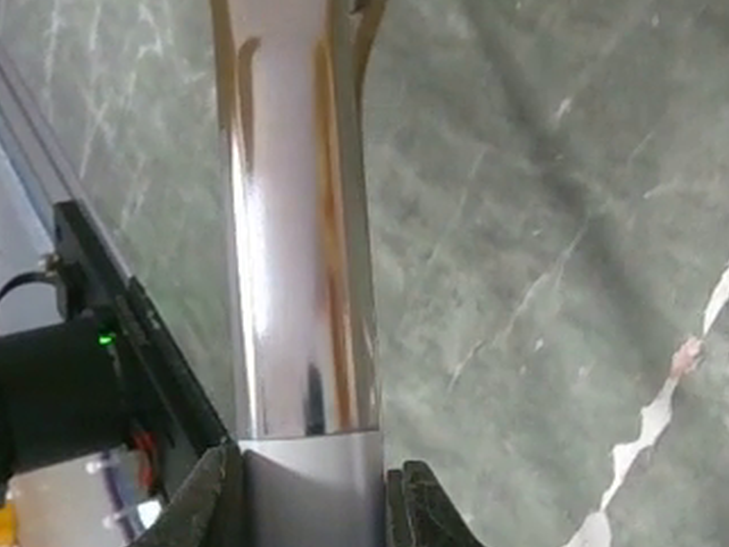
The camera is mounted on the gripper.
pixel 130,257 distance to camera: 0.448 meters
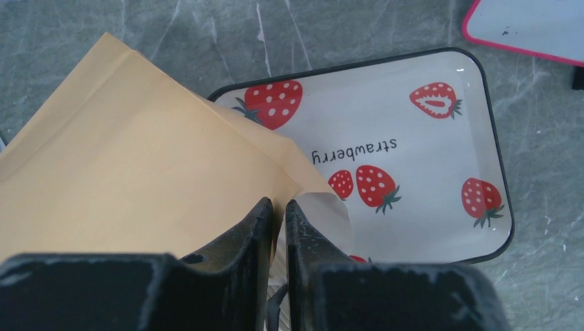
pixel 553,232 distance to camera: 0.383 meters
